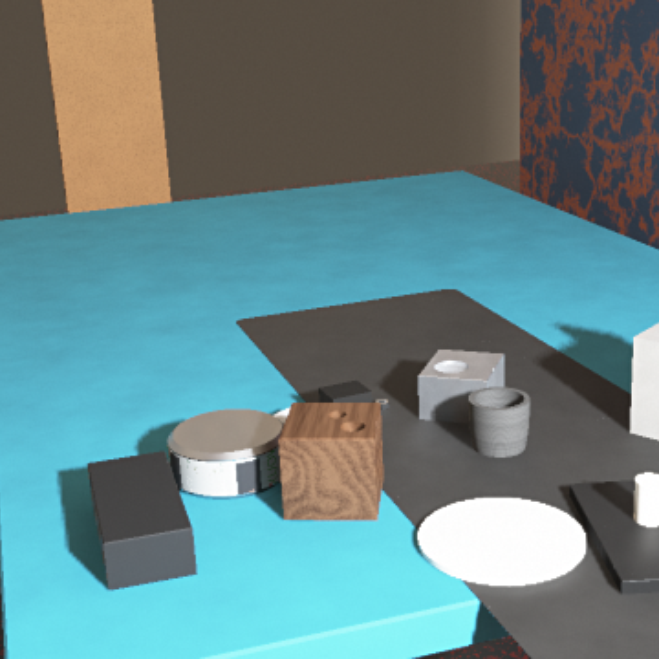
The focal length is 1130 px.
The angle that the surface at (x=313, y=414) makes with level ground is 0 deg.
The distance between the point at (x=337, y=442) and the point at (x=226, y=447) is 9 cm.
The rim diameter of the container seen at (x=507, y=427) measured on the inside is 4 cm.
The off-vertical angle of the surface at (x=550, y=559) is 90 deg.
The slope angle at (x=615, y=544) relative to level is 1 deg.
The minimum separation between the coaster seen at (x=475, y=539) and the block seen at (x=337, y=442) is 3 cm.
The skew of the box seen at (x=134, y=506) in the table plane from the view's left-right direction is 74 deg.
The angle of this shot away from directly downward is 72 deg.
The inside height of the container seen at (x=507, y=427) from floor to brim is 3 cm.
